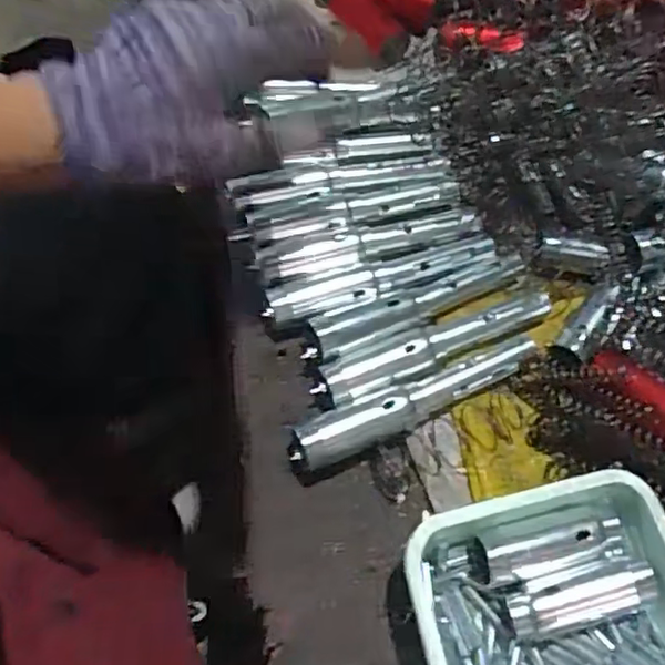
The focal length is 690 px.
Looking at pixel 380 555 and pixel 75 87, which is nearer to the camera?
pixel 75 87

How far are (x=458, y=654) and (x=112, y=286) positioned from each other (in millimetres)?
373

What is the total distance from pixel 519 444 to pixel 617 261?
12.9 cm

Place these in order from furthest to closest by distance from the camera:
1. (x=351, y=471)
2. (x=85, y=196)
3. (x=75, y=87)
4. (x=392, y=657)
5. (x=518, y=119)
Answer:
(x=85, y=196) → (x=518, y=119) → (x=351, y=471) → (x=392, y=657) → (x=75, y=87)

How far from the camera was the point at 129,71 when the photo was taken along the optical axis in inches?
11.62

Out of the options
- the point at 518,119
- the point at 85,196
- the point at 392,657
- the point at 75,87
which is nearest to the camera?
the point at 75,87

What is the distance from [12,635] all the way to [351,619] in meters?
0.208

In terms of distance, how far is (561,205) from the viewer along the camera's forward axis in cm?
42.9

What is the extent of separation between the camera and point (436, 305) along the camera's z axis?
0.393m

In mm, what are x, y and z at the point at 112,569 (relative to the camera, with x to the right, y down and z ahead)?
(-171, 189, 609)

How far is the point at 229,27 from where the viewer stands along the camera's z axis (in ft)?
0.993

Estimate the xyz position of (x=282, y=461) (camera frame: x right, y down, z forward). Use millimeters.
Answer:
(-22, 65, 372)

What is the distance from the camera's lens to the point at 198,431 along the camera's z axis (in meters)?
0.926

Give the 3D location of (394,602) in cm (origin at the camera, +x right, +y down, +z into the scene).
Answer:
(3.2, 12.6, 33.5)

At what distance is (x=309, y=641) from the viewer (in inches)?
12.99

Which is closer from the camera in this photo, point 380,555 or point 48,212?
point 380,555

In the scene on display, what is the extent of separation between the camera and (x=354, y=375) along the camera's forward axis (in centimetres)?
36.8

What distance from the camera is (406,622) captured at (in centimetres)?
33.2

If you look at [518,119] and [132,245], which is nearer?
[518,119]

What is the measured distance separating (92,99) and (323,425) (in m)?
0.179

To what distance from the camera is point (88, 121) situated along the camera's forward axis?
300 mm

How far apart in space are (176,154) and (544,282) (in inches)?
9.09

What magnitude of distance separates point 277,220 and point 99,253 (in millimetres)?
201
